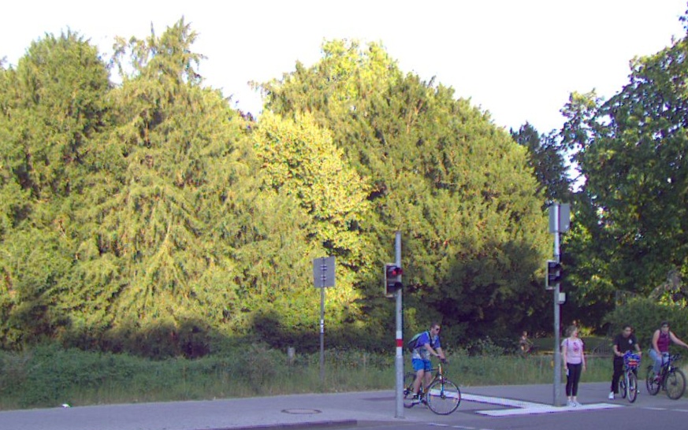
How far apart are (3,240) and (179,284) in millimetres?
7940

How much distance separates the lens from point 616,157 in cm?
5087

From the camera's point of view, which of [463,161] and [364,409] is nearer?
[364,409]

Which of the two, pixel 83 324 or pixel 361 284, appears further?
pixel 361 284

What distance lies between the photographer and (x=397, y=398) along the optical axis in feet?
54.1

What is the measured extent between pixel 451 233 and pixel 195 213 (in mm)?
12789

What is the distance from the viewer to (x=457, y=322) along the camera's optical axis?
139 feet

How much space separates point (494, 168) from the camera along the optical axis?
136 ft

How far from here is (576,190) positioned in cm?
5349

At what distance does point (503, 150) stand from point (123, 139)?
794 inches

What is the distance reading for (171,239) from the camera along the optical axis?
35730 millimetres

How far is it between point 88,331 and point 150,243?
4884 millimetres

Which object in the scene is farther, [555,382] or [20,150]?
[20,150]

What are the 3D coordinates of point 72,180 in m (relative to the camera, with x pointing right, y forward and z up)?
(-12.92, 36.33, 1.59)

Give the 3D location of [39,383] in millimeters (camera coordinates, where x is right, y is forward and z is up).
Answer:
(-6328, 15379, -3324)

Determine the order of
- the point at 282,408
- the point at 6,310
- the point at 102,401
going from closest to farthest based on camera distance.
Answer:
the point at 282,408
the point at 102,401
the point at 6,310

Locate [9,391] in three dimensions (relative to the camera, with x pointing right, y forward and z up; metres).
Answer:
(-6.81, 14.94, -3.40)

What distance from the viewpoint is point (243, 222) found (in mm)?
36559

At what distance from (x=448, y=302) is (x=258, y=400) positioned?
27.5 m

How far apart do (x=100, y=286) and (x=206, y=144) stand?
803 centimetres

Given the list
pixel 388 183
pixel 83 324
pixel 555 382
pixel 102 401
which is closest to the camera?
pixel 102 401

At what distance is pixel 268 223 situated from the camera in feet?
116

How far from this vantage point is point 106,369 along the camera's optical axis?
17.0m
